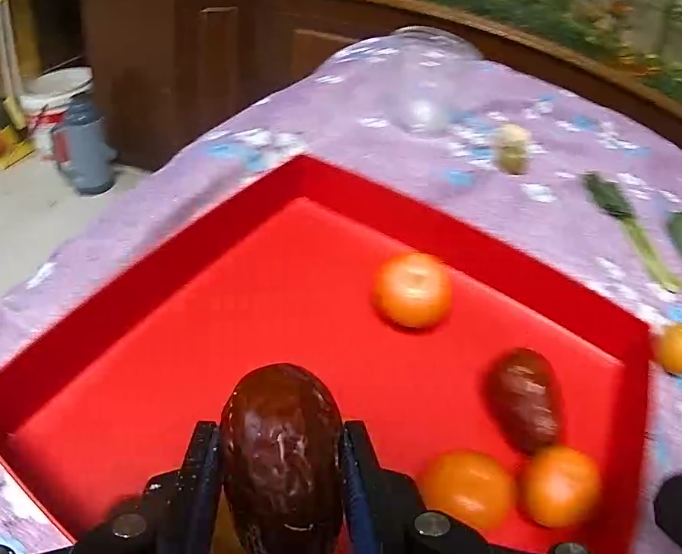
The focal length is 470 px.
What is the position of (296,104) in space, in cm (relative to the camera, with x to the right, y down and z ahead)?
(-3.6, -15.6, 40.1)

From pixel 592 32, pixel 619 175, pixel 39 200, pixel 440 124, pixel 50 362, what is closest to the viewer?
pixel 50 362

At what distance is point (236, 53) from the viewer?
1.35 meters

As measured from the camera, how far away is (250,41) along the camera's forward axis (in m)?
1.34

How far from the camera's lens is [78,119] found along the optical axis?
1.32 meters

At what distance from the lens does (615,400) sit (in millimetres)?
215

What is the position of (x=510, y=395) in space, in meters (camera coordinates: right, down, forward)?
(0.073, 0.049, 0.185)

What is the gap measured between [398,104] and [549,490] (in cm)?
33.8

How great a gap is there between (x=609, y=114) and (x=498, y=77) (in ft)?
0.63

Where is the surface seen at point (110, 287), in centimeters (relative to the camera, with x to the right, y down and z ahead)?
(-9.5, 0.3, 17.8)

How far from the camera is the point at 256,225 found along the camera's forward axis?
26.3 cm

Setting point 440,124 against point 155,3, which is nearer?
point 440,124

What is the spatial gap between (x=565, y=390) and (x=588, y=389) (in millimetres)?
17

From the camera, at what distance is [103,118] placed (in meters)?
1.40

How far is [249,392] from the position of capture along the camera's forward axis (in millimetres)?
106

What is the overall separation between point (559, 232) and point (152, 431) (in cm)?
30.2

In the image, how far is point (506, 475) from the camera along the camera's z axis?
0.495 feet

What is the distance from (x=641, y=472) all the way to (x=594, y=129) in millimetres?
521

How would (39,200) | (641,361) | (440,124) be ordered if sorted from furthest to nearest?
(39,200) → (440,124) → (641,361)

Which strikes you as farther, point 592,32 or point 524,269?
point 592,32

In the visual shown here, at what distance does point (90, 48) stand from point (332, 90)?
1.38 meters

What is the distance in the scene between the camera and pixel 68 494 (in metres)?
0.14

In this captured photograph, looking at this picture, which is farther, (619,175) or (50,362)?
(619,175)
